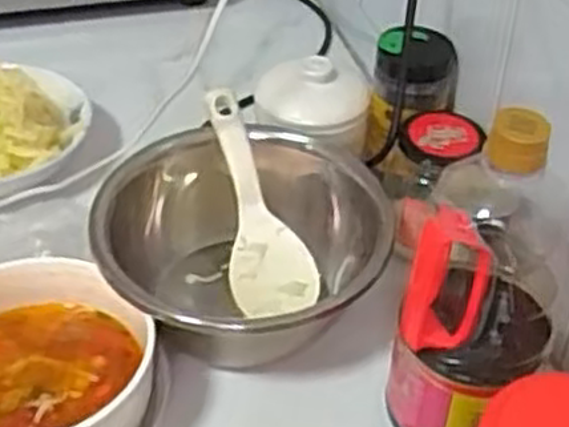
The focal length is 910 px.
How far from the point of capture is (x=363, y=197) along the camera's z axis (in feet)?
2.368

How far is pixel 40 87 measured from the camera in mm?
845

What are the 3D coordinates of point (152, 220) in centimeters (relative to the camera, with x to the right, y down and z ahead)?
(-9.8, 0.4, 71.0)

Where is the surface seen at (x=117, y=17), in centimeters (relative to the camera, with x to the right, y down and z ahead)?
(-18.0, -21.5, 101.3)

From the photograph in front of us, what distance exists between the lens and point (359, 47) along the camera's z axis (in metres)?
1.011

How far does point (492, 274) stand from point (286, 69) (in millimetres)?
321

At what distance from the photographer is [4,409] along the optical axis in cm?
60.5

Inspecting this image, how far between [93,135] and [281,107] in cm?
21.9

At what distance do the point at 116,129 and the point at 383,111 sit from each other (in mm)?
289

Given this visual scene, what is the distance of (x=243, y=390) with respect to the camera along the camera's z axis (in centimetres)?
69.1

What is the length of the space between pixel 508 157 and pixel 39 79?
20.07 inches

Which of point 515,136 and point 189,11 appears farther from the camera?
point 189,11

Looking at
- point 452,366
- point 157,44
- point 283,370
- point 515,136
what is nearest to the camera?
point 515,136

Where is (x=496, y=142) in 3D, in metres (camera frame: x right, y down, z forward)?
(0.115, -0.038, 0.485)

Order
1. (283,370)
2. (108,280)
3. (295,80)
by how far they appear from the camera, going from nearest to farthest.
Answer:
1. (108,280)
2. (283,370)
3. (295,80)

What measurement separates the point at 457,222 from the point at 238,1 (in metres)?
0.638

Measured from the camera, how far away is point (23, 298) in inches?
25.50

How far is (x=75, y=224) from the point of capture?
73.1 centimetres

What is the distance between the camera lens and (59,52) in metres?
0.994

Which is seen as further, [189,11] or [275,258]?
[189,11]

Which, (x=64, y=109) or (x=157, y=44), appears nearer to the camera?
(x=64, y=109)

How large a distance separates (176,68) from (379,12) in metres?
0.294

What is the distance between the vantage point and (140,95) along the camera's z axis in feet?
3.127
